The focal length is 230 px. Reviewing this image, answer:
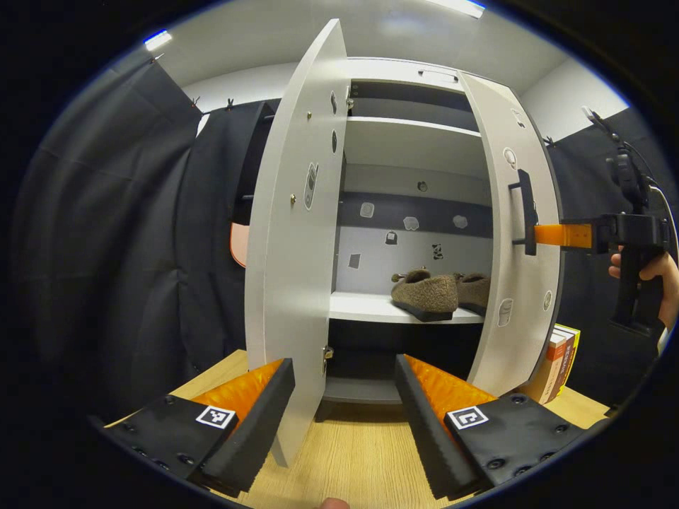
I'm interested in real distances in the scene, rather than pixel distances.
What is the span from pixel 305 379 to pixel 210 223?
3.161 feet

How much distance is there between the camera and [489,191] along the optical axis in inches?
25.89

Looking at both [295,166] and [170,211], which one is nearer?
[295,166]

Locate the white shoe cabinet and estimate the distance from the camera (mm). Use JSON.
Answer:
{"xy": [413, 144], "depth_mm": 546}

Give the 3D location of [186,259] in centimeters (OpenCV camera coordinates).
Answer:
(-72.5, 2.2, 89.4)

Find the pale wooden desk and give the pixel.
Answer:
(361, 460)

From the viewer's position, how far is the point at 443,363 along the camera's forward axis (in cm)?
54.0

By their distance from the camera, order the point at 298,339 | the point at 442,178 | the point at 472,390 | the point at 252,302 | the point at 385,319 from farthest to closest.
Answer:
the point at 442,178 → the point at 385,319 → the point at 298,339 → the point at 252,302 → the point at 472,390

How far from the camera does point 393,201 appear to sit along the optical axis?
0.690 metres

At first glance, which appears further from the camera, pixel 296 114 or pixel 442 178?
pixel 442 178

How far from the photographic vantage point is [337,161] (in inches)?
15.06

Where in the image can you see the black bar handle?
(526, 211)

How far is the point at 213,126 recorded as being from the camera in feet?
3.169

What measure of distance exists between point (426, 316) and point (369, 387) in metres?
0.243

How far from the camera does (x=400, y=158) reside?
25.20 inches

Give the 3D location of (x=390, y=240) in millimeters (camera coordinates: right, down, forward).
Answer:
(161, -49, 695)

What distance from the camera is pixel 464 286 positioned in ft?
1.453

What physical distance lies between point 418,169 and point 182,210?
1.070 meters

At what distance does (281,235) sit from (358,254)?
542mm

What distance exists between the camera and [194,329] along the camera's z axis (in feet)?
2.849
